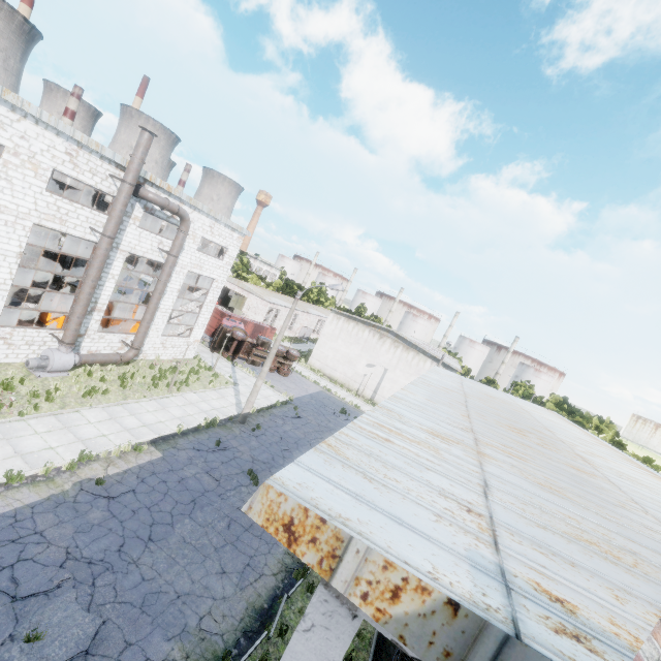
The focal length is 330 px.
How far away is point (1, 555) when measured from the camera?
8.51m

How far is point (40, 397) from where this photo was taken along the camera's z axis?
48.5ft

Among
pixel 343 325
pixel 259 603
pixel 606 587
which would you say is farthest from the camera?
pixel 343 325

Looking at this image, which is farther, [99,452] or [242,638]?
[99,452]

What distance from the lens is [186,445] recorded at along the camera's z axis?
16.1 meters

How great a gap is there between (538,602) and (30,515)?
43.6 feet

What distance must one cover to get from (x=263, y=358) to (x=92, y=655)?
2647 cm

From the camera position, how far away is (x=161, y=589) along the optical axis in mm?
9438

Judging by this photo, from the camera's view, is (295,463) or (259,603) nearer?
(295,463)

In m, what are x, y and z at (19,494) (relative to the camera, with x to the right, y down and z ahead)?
(-9.61, 5.05, 10.20)

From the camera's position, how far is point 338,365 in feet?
135

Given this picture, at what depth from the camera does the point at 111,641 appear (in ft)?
25.7

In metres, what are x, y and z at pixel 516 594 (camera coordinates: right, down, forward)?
(1.15, 1.63, 2.04)

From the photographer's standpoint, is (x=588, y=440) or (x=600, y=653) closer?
(x=600, y=653)

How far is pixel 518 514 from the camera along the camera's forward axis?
10.5ft

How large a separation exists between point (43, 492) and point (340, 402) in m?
25.7

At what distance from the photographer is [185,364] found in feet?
80.8

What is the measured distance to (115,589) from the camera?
29.3 feet

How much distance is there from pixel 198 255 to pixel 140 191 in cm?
624

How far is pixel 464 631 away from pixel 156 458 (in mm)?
15592

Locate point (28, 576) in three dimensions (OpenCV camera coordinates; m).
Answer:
(-7.59, 6.19, 8.30)

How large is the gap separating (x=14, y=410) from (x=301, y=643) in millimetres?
16556

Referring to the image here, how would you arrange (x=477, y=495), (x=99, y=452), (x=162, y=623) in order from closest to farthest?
(x=477, y=495) < (x=162, y=623) < (x=99, y=452)
